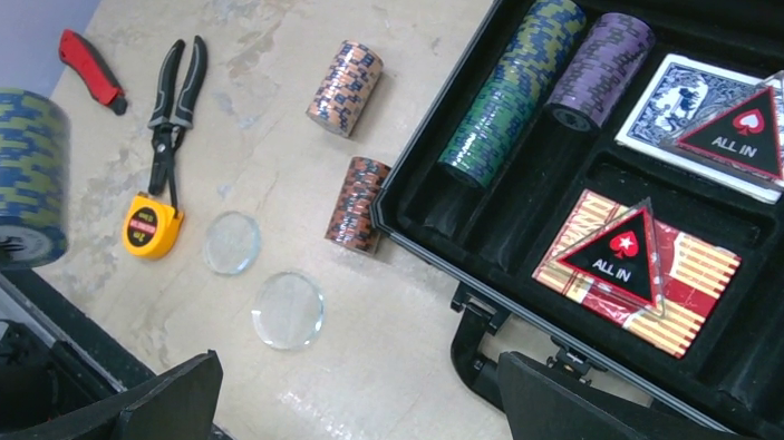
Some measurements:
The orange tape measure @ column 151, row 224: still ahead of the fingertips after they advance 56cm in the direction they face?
no
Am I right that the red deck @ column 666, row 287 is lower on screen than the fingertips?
no
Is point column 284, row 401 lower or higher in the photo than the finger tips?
lower
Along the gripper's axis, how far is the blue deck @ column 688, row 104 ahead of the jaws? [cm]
18.4cm
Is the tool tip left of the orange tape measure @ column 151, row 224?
no
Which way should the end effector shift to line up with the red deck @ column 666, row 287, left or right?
right
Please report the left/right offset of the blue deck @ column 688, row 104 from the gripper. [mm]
right 201mm
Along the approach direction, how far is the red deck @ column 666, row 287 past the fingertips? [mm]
96mm
